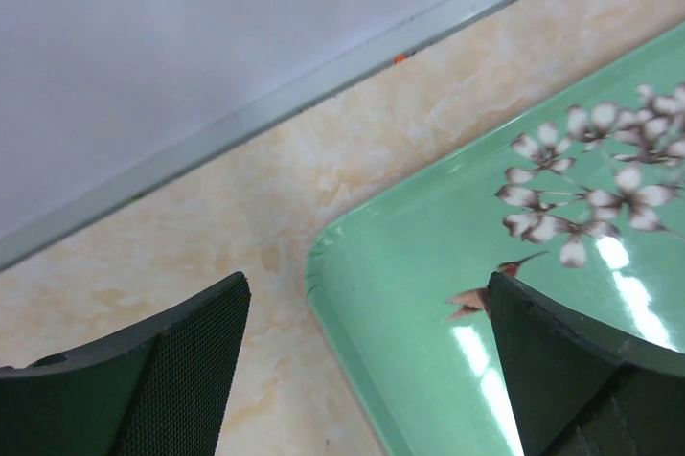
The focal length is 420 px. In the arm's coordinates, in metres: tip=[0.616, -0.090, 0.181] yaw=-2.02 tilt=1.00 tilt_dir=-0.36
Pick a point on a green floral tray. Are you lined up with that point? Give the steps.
Green floral tray: pixel (599, 200)
Spot straight below the gripper: (396, 283)
Offset right in the picture: about 0.140 m
Offset up in the picture: about 0.057 m
Picture right, in the arm's axes = (cos(yaw), sin(yaw)) = (cos(-2.02), sin(-2.02)) = (-0.434, -0.901)
Picture up, in the arm's axes = (-sin(yaw), cos(yaw)) = (0.901, -0.434)
Move = offset right * picture right + offset up * picture up = 0.140 * (-0.434, -0.901) + 0.057 * (0.901, -0.434) = (-0.009, -0.151) m
Goal = tip + move = (0.616, -0.090) + (-0.009, -0.151) = (0.607, -0.241) m
Distance to move = sqrt((-0.009)^2 + (-0.151)^2) = 0.151 m
Lined up (within 0.02 m)? 0.151 >= 0.02, so no
